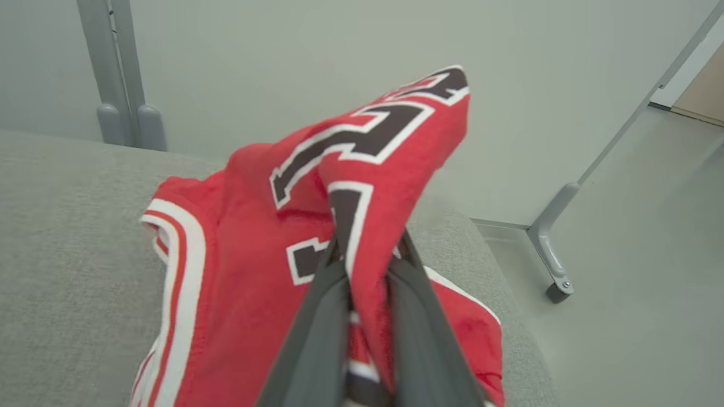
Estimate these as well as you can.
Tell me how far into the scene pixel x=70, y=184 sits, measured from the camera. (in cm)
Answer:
25.8 cm
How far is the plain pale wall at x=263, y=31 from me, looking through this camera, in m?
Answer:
0.528 m
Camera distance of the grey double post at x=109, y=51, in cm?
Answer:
51.7 cm
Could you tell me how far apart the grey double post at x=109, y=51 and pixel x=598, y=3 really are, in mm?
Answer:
812 mm
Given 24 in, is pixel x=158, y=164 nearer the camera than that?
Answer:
yep
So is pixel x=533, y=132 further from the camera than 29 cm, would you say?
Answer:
yep
